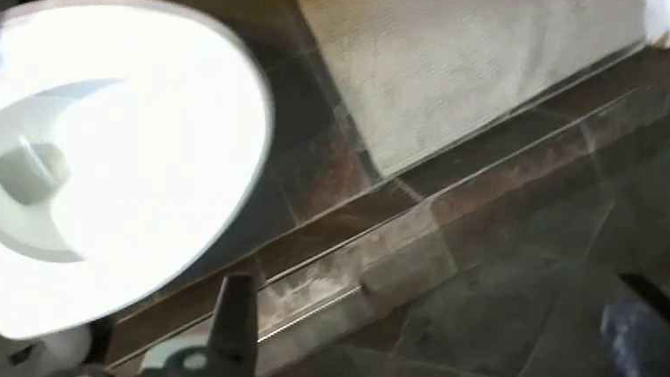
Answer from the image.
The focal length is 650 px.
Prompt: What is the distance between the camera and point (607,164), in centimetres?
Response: about 117.9 centimetres

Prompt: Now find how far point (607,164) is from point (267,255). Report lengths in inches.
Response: about 24.9 inches

